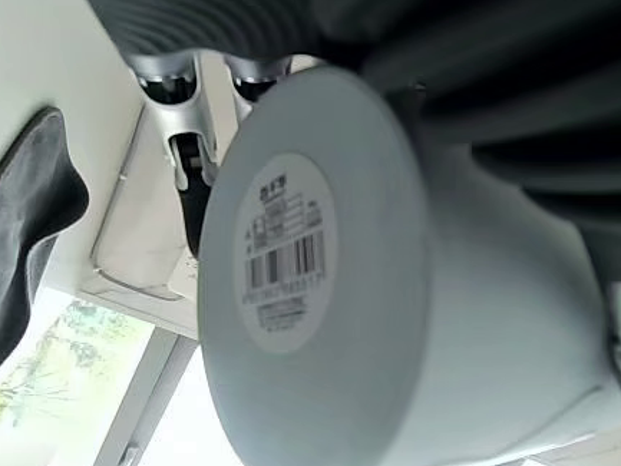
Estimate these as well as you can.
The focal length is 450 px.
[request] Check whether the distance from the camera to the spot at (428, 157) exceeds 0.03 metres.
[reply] Yes
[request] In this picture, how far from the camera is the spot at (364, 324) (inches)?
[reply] ~2.8 inches
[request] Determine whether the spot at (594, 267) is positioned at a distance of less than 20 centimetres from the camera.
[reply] Yes
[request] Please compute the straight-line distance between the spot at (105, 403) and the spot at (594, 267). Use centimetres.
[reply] ~136.8 centimetres
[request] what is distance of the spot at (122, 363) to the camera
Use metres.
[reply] ~1.179 metres
